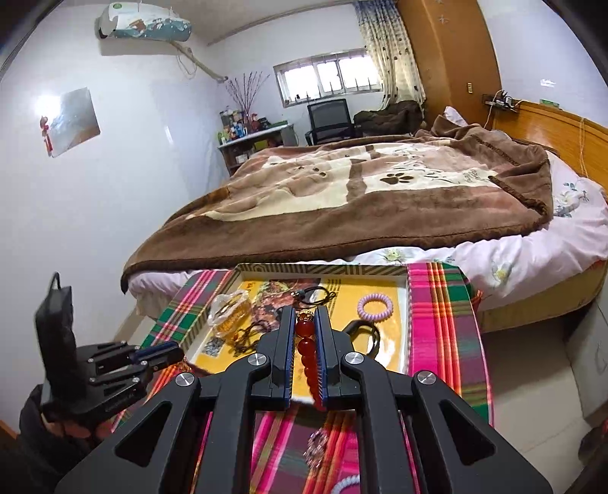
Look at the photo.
* **point (356, 148) depth estimate:** 141.0cm
* **point (269, 87) camera range:** 214.9cm
* **point (109, 198) range from camera:** 108.5cm
* **depth to point (417, 340):** 27.4cm
* **point (391, 237) or point (477, 281) nearer camera:** Point (477, 281)
* **distance from camera to point (381, 376):** 6.3cm
* **dist point (391, 237) to point (381, 376):** 53.1cm
